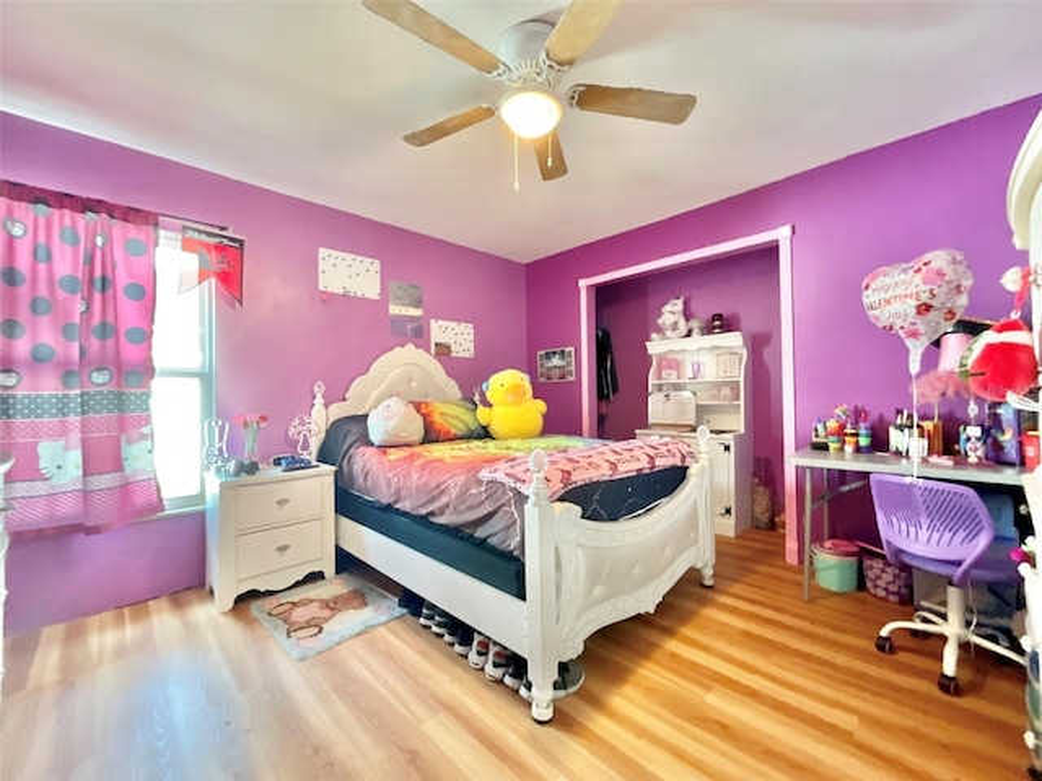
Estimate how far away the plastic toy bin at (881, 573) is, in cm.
223.8
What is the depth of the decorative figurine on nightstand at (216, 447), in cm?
255.1
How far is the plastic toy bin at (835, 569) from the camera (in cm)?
235.4
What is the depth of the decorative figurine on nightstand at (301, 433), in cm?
289.8
